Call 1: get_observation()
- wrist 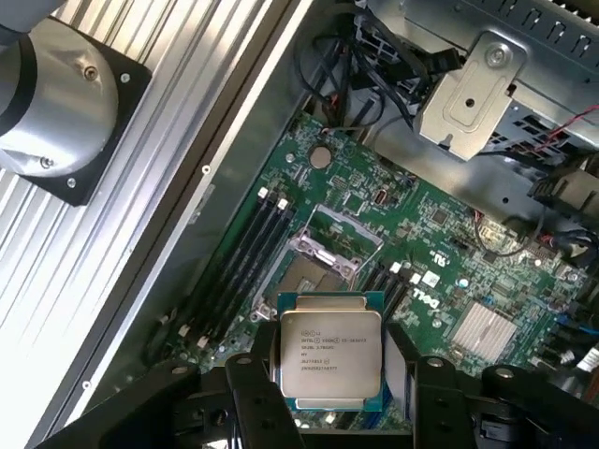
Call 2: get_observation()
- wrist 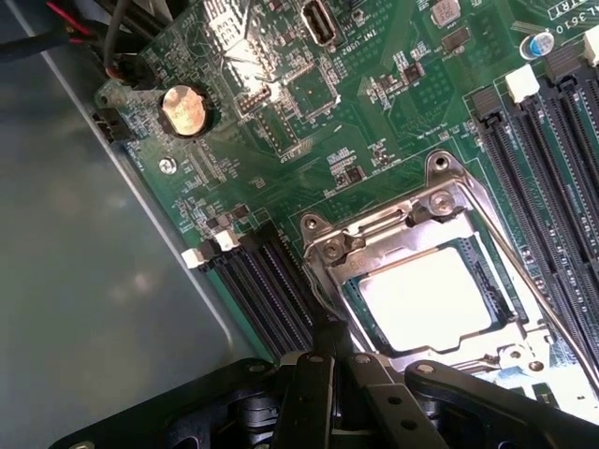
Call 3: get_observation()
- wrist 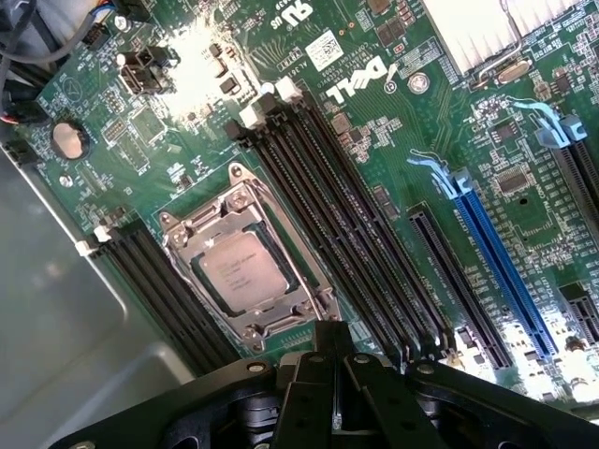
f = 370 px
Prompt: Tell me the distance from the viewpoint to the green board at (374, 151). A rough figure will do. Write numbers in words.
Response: Sixteen centimetres.

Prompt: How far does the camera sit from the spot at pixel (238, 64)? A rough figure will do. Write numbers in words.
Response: Seventeen centimetres.

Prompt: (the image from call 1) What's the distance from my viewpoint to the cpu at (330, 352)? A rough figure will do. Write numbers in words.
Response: Fourteen centimetres.

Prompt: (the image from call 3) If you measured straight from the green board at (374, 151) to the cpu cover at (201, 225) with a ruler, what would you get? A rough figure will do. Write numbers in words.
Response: Ten centimetres.

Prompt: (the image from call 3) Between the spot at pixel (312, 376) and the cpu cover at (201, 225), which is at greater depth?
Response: The cpu cover at (201, 225).

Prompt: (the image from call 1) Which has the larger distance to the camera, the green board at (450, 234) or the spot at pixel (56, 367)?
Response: The spot at pixel (56, 367).

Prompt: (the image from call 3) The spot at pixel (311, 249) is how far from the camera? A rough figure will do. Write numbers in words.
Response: Nineteen centimetres.

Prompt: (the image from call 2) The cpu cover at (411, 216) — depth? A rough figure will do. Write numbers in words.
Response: Fourteen centimetres.

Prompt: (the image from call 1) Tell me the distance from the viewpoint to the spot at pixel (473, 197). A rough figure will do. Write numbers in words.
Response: Thirty-five centimetres.

